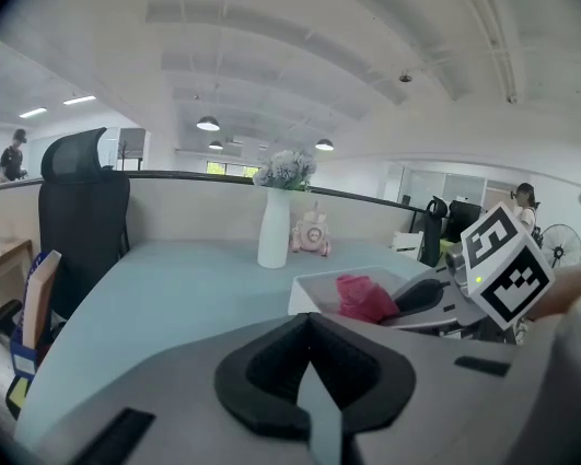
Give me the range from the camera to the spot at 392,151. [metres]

roughly 3.325 m

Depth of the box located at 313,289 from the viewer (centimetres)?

roughly 28.7 cm

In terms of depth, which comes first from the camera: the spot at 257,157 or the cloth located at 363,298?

the cloth located at 363,298

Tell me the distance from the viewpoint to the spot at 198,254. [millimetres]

roughly 510 mm

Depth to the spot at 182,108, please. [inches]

roughly 142.2 in

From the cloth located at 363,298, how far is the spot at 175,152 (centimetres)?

roughly 673.9 cm

